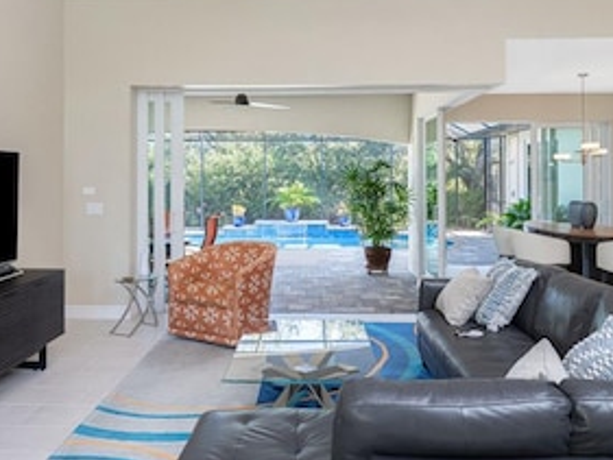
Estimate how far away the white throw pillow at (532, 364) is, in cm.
223.0
